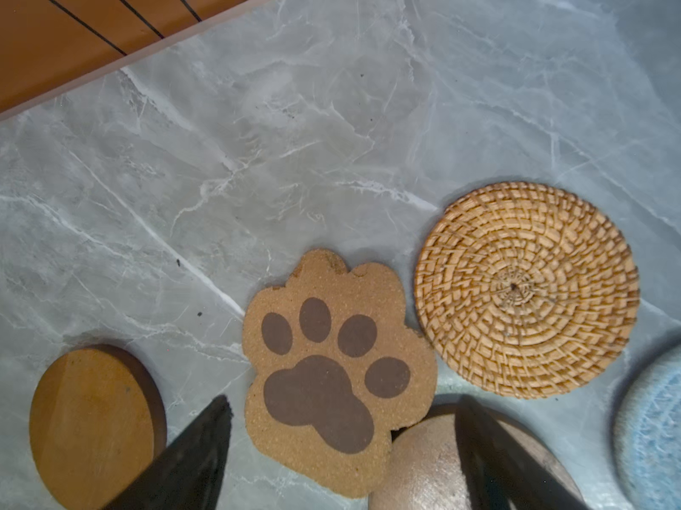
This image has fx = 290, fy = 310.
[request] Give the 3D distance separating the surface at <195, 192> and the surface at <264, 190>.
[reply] Approximately 5.2 centimeters.
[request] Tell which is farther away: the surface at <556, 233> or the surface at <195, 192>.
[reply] Probably the surface at <195, 192>.
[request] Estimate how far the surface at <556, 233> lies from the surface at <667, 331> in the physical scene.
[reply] Estimated: 6.8 centimeters.
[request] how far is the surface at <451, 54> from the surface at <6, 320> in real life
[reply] Looks like 38.1 centimeters.
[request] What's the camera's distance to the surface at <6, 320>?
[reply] Approximately 23.8 centimeters.
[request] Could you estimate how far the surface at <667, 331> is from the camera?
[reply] About 14.1 centimeters.
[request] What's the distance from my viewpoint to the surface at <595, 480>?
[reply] I'd estimate 14.7 centimeters.
